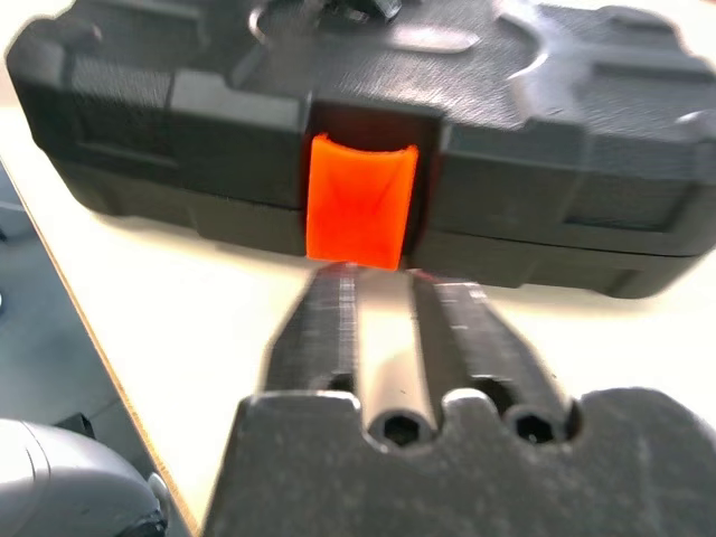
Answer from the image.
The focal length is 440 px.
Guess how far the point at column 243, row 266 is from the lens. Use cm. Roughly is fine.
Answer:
About 16 cm.
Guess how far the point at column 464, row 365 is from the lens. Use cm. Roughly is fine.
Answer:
About 7 cm.
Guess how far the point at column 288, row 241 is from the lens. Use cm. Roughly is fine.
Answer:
About 15 cm.
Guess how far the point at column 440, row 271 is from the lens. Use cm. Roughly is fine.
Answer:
About 15 cm.
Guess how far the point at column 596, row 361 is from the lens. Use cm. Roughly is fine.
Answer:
About 13 cm.
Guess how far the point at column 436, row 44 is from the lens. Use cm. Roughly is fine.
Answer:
About 15 cm.
